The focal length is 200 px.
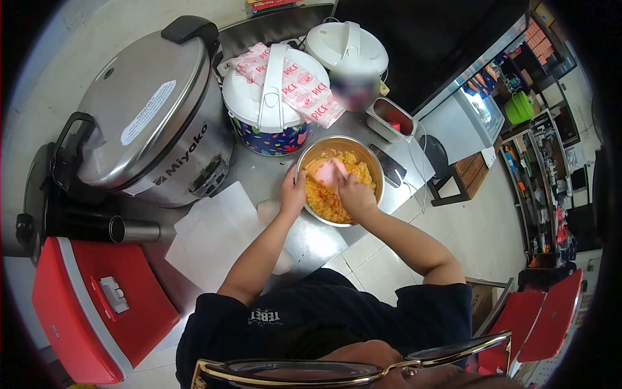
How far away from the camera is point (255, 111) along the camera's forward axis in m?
0.370

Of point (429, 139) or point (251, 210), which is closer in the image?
point (251, 210)

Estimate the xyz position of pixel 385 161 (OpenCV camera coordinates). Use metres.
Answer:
(0.274, -0.117, 0.622)

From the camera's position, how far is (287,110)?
37.7cm

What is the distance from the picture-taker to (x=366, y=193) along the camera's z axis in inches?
16.87

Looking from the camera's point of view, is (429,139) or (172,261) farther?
(429,139)

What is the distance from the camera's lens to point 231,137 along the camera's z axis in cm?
50.2

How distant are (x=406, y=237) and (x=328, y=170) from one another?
265 millimetres

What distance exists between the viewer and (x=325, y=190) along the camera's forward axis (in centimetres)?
56.9

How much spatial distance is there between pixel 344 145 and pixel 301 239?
29.2 cm

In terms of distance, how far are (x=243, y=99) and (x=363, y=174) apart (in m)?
0.366

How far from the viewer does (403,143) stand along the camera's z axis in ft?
2.150

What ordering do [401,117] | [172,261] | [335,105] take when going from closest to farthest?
[335,105]
[172,261]
[401,117]

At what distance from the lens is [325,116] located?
36.0cm

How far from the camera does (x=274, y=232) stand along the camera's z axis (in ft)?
1.342

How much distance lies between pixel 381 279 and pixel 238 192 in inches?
49.42

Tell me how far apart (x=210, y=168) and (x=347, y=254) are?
1150mm

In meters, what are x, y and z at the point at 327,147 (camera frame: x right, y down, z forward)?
(0.067, -0.138, 0.557)

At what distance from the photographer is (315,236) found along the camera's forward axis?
566mm

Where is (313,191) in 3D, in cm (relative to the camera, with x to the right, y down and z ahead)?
(2.7, -1.3, 56.7)

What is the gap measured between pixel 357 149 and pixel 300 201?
23.1 cm

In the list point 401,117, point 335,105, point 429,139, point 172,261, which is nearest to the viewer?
point 335,105

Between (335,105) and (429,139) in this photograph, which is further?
(429,139)
